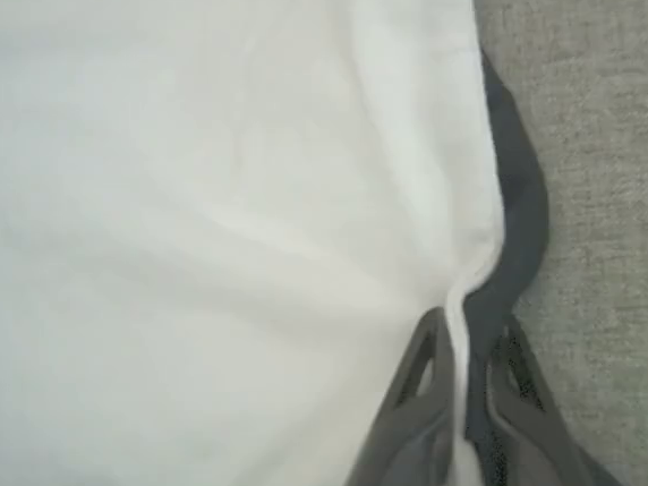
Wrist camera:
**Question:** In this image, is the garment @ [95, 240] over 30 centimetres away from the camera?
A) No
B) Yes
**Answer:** A

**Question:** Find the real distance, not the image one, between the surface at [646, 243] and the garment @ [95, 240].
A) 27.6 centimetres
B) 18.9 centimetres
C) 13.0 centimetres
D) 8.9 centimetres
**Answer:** C

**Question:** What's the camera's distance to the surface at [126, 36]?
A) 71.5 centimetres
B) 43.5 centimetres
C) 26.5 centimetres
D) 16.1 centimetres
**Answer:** D

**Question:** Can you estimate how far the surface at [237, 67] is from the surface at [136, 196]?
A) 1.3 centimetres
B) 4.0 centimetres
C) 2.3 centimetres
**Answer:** B

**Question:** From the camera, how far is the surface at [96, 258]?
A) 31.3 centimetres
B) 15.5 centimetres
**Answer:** B

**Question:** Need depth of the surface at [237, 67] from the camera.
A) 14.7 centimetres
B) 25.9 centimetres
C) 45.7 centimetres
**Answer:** A

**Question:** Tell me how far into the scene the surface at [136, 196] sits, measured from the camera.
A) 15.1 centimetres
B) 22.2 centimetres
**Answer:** A

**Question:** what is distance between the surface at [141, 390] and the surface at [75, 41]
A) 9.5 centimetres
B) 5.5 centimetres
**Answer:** A

